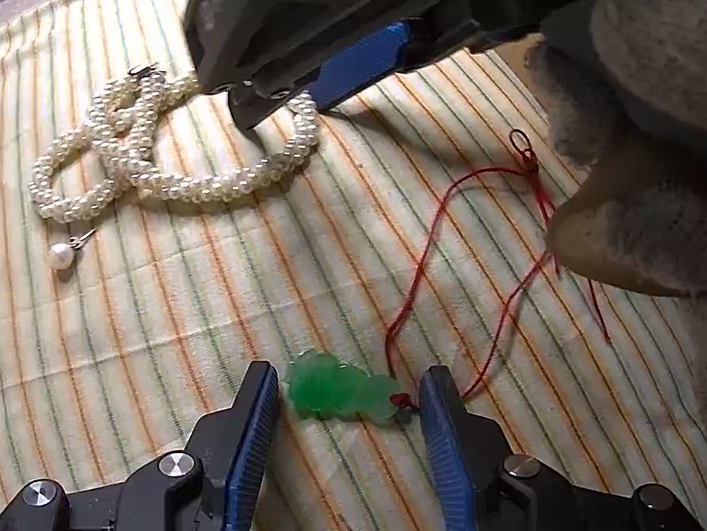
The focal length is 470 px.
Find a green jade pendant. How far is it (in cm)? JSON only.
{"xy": [341, 391], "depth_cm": 12.1}
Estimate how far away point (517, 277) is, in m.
0.14
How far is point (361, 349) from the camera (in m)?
0.13
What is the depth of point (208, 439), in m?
0.09
